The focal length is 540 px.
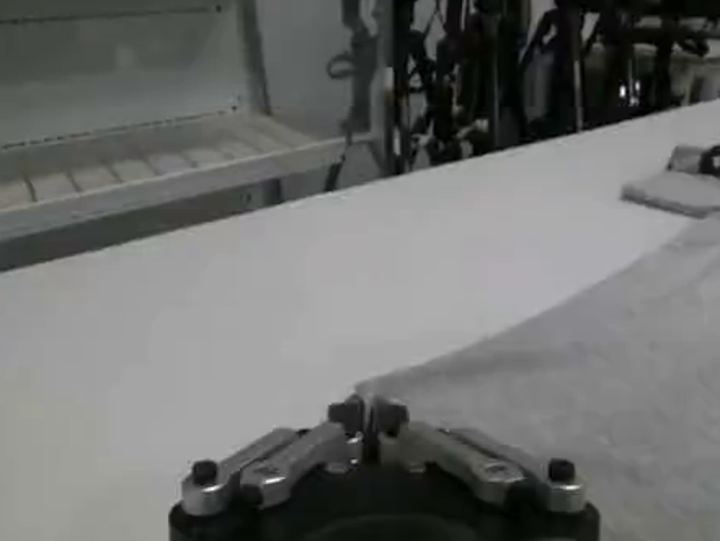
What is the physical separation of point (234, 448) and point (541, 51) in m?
1.535

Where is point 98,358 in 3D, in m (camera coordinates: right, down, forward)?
(-0.143, 0.048, 0.286)

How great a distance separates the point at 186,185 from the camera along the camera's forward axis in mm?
801

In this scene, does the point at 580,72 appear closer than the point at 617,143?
No

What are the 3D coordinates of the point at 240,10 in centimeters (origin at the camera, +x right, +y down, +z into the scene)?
(-24.5, -52.9, 109.5)

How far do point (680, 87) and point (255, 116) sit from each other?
3.993 ft

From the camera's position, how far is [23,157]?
898 mm

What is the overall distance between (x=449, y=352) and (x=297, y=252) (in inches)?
6.23

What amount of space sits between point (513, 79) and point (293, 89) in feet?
1.921

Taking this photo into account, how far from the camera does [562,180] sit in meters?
0.520

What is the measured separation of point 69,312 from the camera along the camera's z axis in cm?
33.1

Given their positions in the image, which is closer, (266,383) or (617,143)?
(266,383)

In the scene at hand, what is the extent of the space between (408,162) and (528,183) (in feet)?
2.107

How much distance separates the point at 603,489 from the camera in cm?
20.4

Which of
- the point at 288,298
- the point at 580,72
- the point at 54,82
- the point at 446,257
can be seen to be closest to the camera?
the point at 288,298

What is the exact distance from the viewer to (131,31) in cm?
100.3

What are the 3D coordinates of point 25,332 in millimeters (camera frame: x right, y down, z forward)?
(-201, 37, 311)

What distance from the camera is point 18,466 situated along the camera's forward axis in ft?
0.717

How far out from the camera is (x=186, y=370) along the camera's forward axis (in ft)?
0.904

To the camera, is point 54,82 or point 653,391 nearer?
point 653,391

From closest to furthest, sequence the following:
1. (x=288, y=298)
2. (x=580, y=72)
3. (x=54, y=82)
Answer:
(x=288, y=298)
(x=54, y=82)
(x=580, y=72)

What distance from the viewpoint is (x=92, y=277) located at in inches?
14.72

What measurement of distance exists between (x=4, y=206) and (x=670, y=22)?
156.5cm
